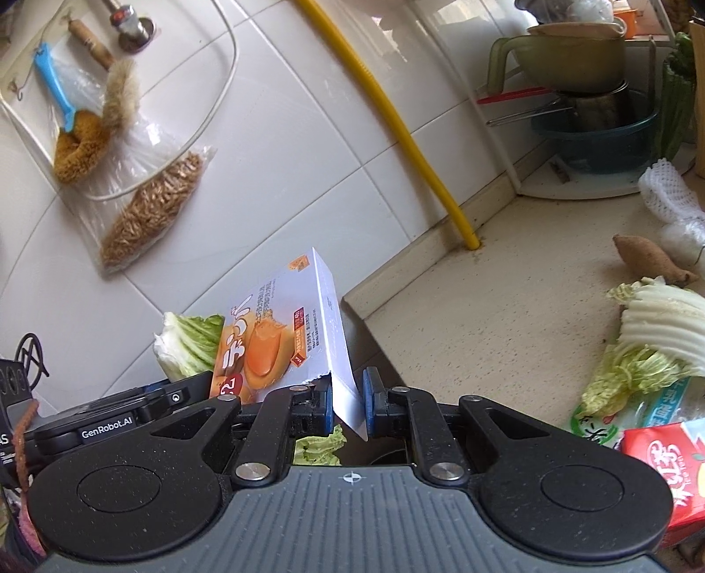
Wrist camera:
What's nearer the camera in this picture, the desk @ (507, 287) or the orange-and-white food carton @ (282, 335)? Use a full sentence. Between the desk @ (507, 287) and the orange-and-white food carton @ (282, 335), the one more in the foreground is the orange-and-white food carton.
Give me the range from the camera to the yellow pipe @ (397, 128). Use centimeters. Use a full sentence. Looking through the camera, the yellow pipe @ (397, 128) is about 37.2 centimeters away.
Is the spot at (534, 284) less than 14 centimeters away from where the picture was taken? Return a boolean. False
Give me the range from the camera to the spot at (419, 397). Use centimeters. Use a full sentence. The camera is separated from the spot at (419, 397) by 9.1 centimeters.
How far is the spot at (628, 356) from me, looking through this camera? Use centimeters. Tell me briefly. The depth of the spot at (628, 356) is 17.3 centimeters.
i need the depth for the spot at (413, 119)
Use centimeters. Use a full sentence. Along the camera's viewing axis, the spot at (413, 119) is 38.3 centimeters out.
